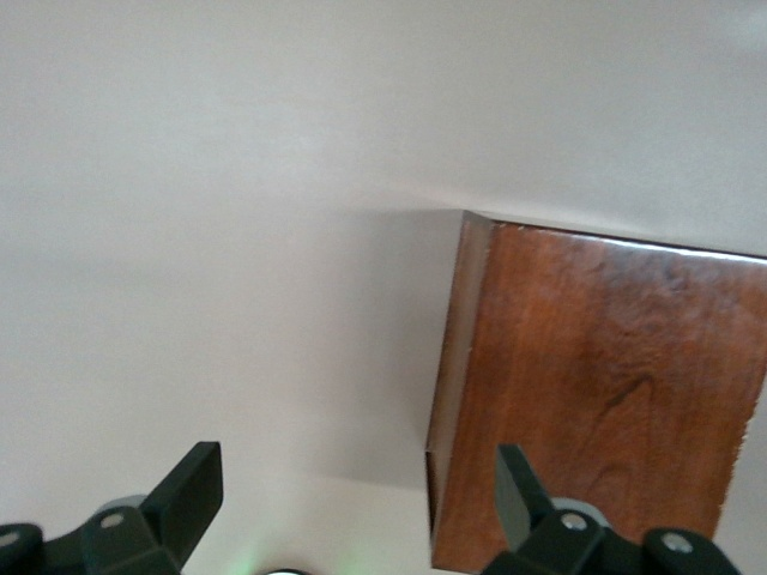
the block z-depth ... 40.4 cm
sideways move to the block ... 20.1 cm to the right
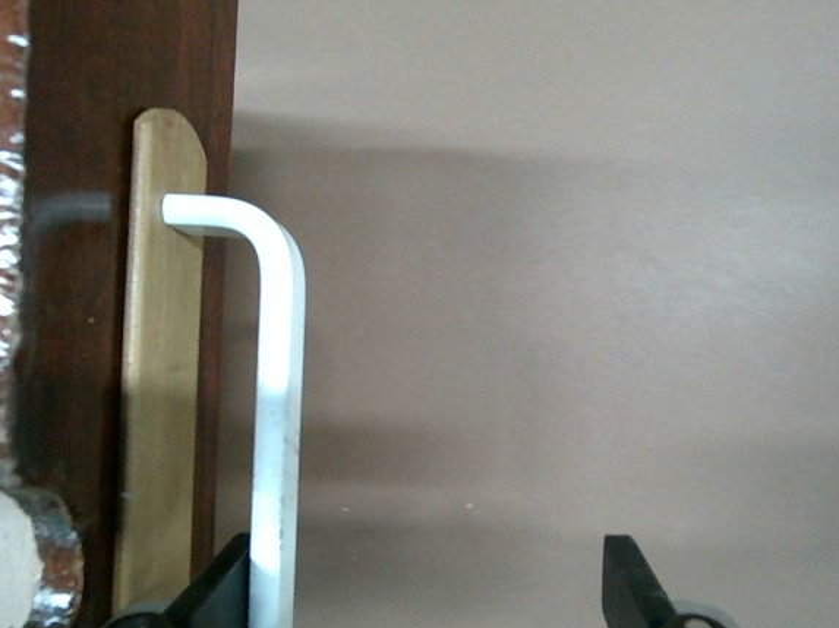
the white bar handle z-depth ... 13.3 cm
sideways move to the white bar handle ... 5.4 cm to the left
